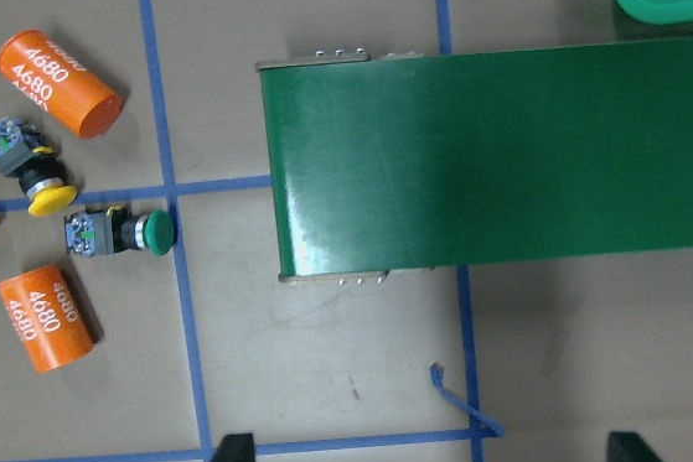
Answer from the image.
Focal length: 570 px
> I'm aiming for the yellow button at 47,201: left or right from here? Tell me briefly.
Left, that's it.
> how far left right up down to get on the orange cylinder at 31,61
Answer in centimeters. Answer in a sentence.
It needs 28.0 centimetres left and 15.8 centimetres up.
> How much approach distance remains between the fingertips and the yellow button at 47,201? Answer in centimeters. Tell me briefly.
Something like 29.9 centimetres.
